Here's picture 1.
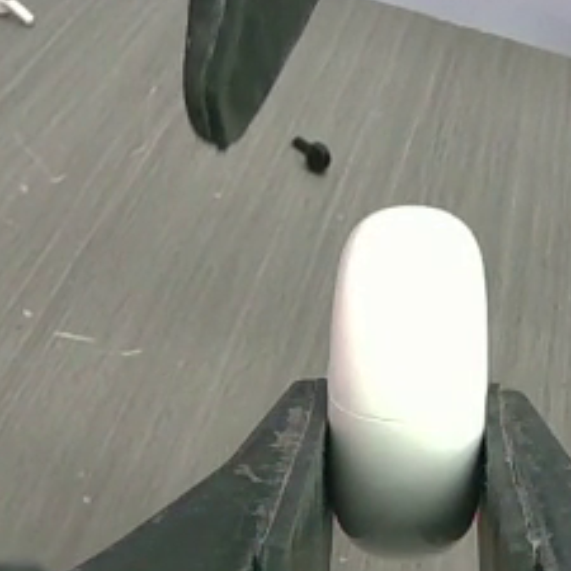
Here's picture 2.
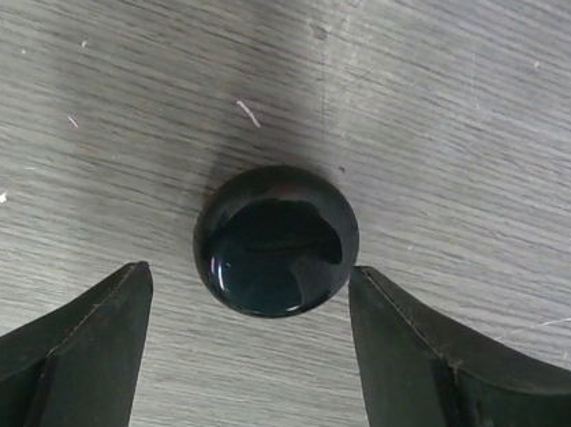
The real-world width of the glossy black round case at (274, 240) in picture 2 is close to 1.9 in.
